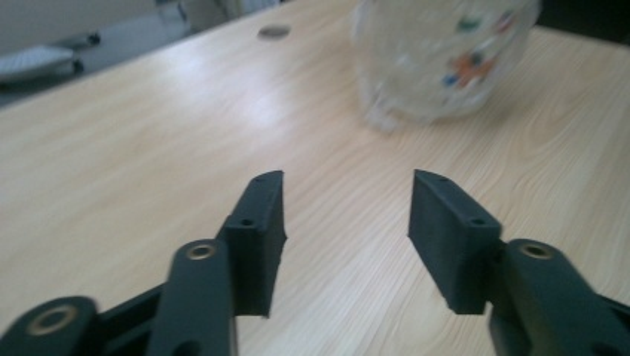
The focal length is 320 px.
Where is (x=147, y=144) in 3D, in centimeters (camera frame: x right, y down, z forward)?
(-16.3, -3.3, 31.3)

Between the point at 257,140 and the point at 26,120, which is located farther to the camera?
the point at 26,120

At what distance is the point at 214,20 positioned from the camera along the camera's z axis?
167.0cm

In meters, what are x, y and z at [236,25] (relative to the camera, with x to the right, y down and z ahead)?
(-0.124, -0.241, 0.507)

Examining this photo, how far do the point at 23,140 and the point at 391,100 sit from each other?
1.218ft

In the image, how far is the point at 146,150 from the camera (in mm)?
307

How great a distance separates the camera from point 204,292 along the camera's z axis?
55 mm

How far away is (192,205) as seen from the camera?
0.260 metres

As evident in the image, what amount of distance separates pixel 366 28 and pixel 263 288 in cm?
27.7

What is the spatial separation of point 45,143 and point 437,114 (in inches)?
15.21

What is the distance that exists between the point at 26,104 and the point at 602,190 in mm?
582

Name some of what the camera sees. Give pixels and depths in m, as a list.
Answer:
- jar [439,60]: 0.268 m

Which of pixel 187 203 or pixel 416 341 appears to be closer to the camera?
pixel 416 341

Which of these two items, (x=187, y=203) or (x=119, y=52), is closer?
(x=187, y=203)

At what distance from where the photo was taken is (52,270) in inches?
8.87

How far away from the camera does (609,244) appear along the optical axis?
0.224m

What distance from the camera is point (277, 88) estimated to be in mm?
375

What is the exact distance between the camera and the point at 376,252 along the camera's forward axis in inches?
8.96
